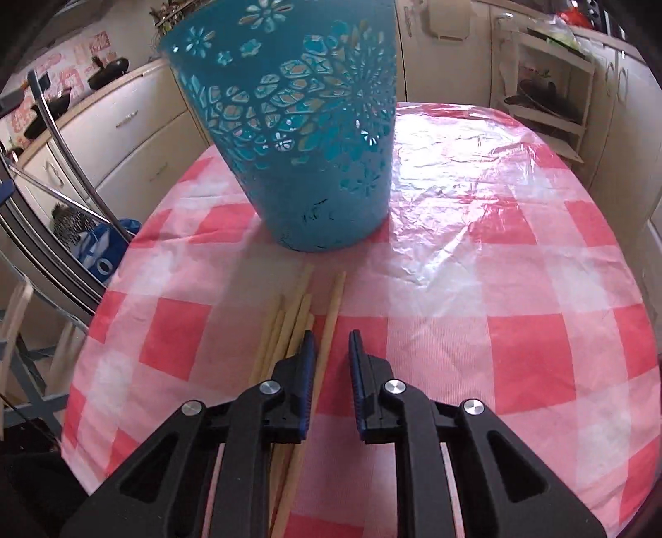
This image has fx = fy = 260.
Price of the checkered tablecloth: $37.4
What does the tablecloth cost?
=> $37.4
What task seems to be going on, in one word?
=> grasping
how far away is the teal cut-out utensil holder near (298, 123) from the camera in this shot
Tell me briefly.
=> Estimated at 9.4 centimetres.
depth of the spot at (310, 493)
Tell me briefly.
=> The spot at (310, 493) sits about 8.5 centimetres away.
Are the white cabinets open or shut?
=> shut
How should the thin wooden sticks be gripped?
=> gently, so they don't snap
